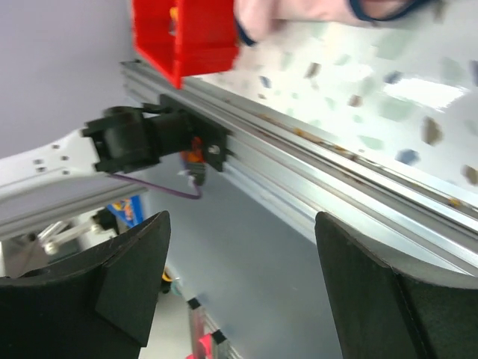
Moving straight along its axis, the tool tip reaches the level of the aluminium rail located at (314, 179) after 0.119 m.
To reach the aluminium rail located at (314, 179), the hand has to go right.
